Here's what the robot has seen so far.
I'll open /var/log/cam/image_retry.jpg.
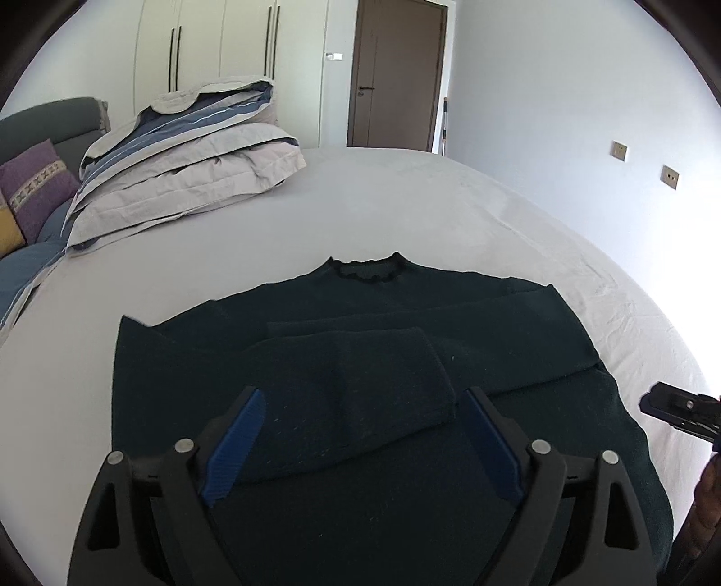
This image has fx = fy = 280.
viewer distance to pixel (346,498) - 154 millimeters
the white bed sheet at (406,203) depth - 585 millimeters
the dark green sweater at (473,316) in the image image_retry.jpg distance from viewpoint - 297 millimeters
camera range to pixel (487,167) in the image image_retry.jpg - 1827 millimeters
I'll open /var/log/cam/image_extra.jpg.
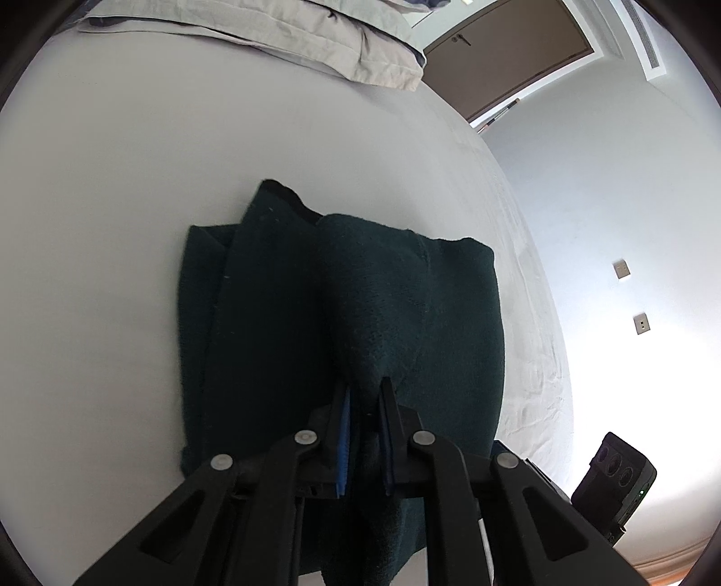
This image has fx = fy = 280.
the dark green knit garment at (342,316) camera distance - 127 millimeters
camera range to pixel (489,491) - 63 millimeters
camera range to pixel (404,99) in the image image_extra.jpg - 549 millimeters
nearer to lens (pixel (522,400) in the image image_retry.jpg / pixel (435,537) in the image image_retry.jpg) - pixel (435,537) in the image image_retry.jpg
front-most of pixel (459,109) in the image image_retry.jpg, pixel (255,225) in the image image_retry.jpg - pixel (255,225) in the image image_retry.jpg
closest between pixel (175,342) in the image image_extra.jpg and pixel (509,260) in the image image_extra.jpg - pixel (175,342) in the image image_extra.jpg
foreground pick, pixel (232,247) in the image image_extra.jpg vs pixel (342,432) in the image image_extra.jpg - pixel (342,432) in the image image_extra.jpg
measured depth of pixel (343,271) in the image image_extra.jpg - 134 millimeters
